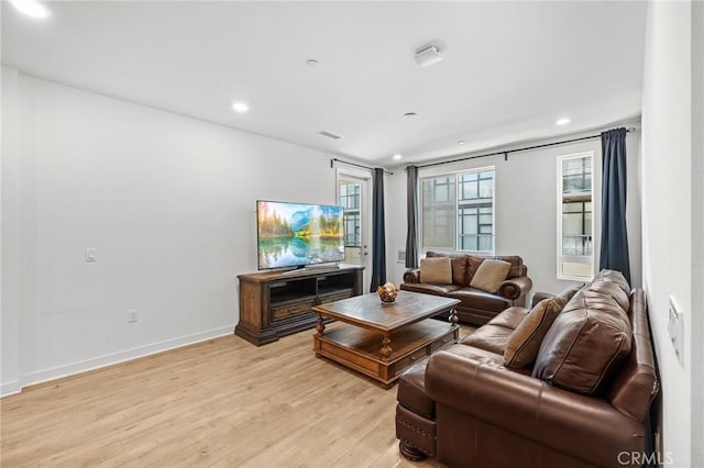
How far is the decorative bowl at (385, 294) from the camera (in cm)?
320.1
